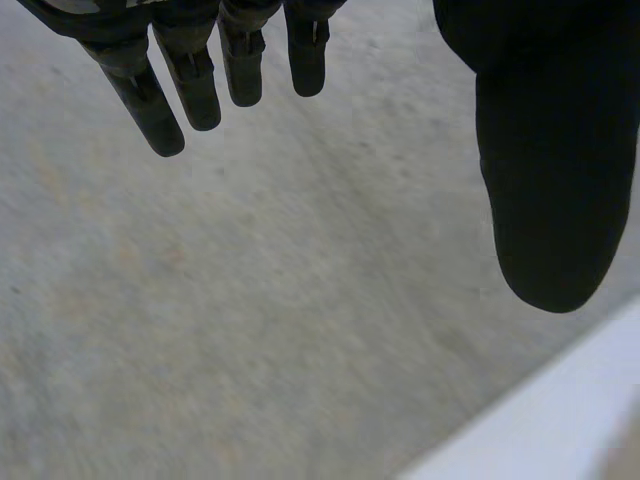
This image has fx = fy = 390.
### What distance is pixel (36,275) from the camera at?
approx. 513 mm

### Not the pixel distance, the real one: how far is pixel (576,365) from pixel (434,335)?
approx. 194 mm

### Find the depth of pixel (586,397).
approx. 469 mm

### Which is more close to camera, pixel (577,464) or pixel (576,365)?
pixel (577,464)

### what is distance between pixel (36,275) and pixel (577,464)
approx. 667 mm

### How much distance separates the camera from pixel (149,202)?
approx. 550 mm

